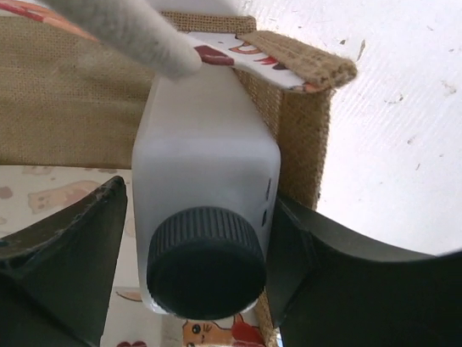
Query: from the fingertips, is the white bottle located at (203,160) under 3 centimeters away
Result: No
